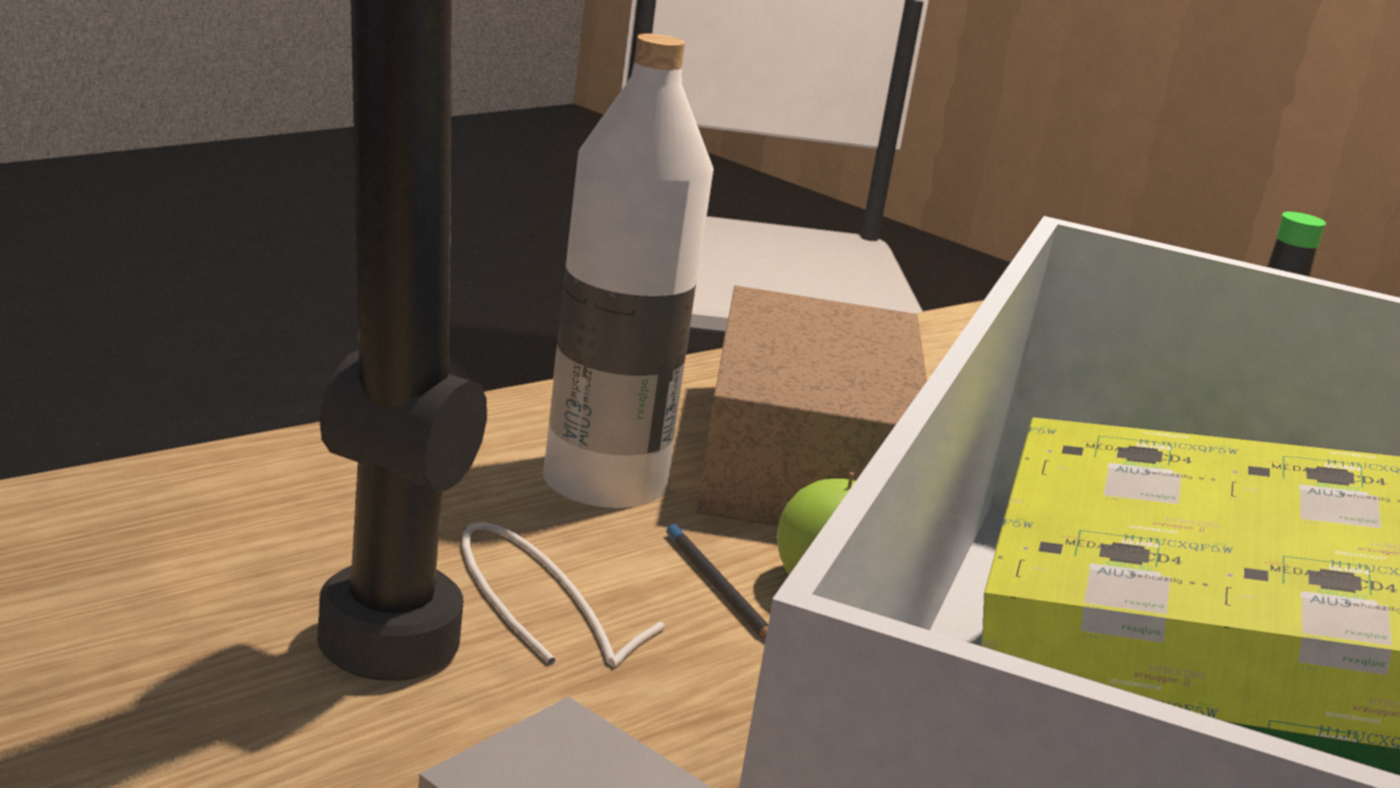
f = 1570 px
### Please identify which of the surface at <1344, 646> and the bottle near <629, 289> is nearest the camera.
surface at <1344, 646>

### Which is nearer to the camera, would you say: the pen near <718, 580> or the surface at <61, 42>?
pen near <718, 580>

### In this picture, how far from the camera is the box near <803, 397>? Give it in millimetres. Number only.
1067

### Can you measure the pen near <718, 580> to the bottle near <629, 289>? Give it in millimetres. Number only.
194

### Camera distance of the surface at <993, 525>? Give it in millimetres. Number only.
1124

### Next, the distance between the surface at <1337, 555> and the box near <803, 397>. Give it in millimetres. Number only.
371

